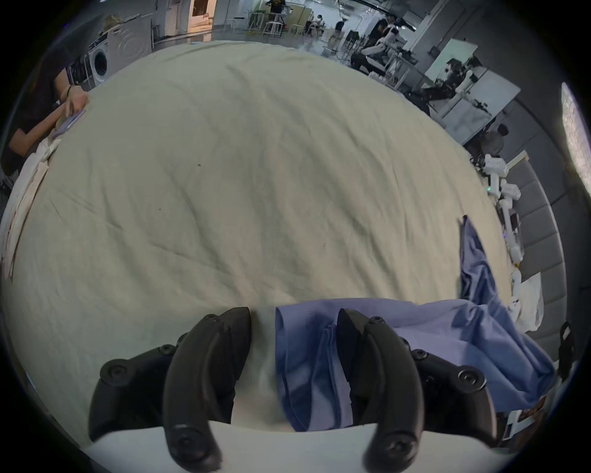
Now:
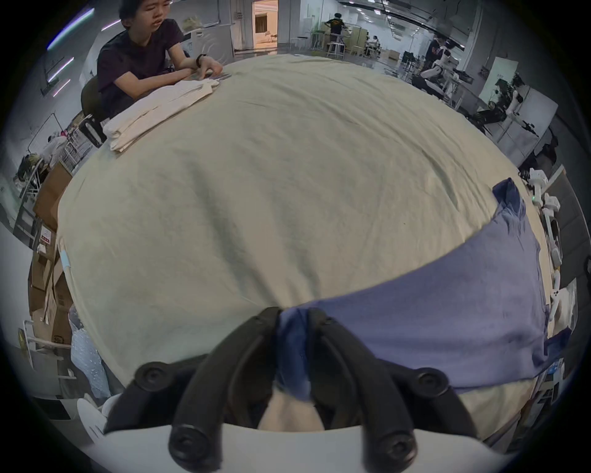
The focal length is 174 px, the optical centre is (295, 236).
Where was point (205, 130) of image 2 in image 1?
out of view
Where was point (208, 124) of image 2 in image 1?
out of view
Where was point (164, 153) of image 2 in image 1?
out of view
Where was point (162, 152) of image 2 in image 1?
out of view
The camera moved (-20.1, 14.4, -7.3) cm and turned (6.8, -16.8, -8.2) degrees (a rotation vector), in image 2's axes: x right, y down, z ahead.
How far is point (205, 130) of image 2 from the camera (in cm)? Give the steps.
Match in image 1: out of view, so can't triangulate
Depth by eye ~ 19.0 cm
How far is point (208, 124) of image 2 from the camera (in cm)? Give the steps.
Match in image 1: out of view, so can't triangulate
Depth by eye ~ 19.8 cm
